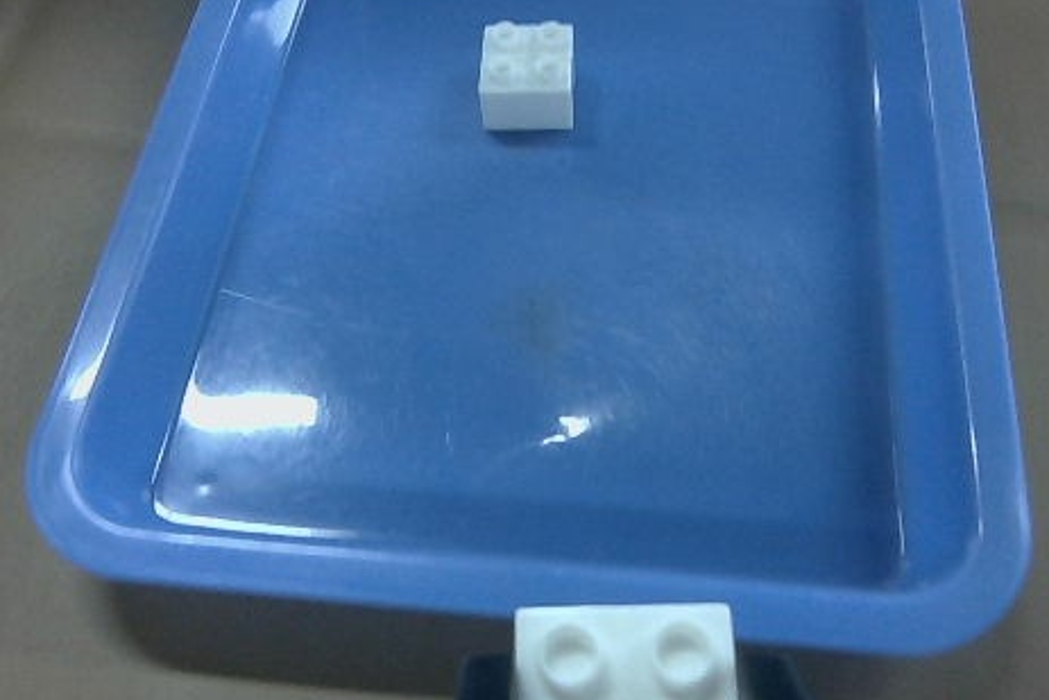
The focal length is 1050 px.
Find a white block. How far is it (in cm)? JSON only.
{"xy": [526, 69], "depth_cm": 36.6}
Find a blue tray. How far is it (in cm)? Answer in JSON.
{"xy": [671, 347], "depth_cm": 32.7}
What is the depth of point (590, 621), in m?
0.152
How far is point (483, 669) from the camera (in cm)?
15.1
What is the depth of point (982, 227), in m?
0.309
